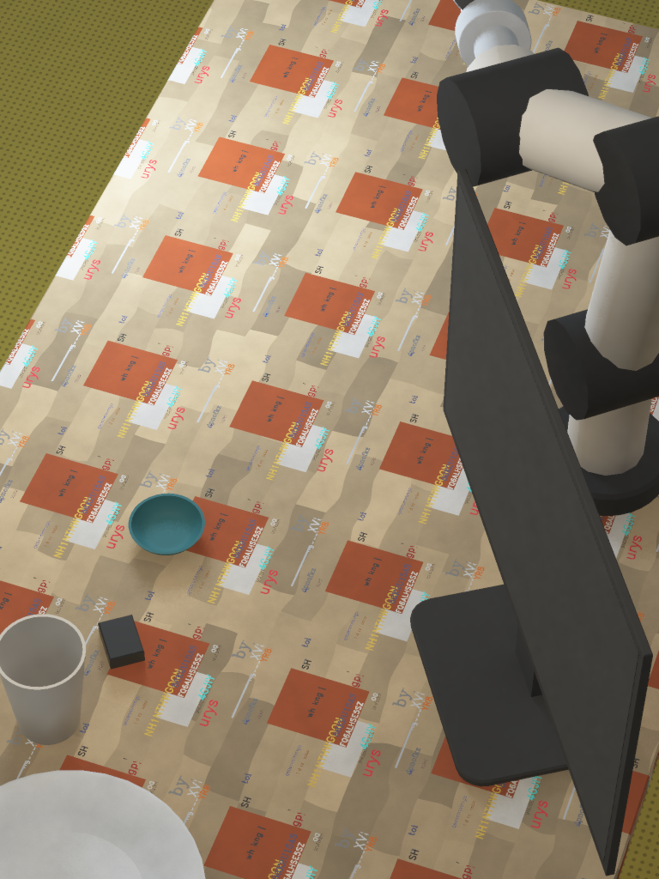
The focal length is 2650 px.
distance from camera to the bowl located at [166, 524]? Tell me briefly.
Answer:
Maybe 8.9 feet.
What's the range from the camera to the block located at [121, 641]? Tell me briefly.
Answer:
The depth is 8.5 feet.
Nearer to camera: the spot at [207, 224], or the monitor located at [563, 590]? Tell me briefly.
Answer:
The monitor located at [563, 590] is in front.
